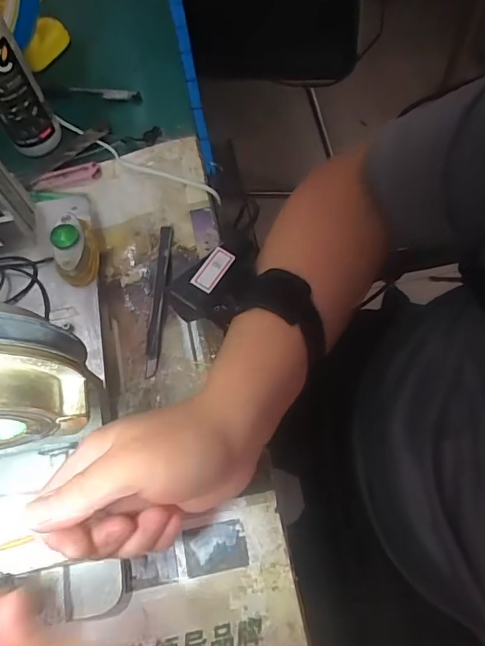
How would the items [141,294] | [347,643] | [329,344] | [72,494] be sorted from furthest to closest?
[347,643]
[141,294]
[329,344]
[72,494]

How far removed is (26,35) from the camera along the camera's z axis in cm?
52.3

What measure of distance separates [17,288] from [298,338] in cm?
25.7

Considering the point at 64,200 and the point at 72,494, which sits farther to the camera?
the point at 64,200

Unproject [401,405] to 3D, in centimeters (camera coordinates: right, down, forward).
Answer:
(13.5, 7.0, 38.3)

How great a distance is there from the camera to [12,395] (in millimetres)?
203

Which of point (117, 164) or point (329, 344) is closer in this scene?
point (329, 344)

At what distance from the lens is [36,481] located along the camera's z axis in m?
0.345

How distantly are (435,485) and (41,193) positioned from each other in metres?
0.440

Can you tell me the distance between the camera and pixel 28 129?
1.449 feet

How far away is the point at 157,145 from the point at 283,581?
0.404 m

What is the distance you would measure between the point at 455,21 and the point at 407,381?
3.826ft

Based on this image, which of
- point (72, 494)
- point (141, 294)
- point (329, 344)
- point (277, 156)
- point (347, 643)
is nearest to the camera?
point (72, 494)

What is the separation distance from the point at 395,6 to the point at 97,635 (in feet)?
3.625

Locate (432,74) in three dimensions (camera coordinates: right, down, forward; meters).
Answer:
(0.537, -0.704, 1.276)

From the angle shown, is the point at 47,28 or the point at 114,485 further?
the point at 47,28

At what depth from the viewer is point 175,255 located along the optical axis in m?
0.420

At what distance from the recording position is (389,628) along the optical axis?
47.3 centimetres

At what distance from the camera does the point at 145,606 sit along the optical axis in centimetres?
31.7

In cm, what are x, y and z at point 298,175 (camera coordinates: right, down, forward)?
(18.5, -49.1, 150.2)

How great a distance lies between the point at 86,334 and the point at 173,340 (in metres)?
0.073

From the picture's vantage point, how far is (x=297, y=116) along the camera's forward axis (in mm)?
1243

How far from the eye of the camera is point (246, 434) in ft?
0.851
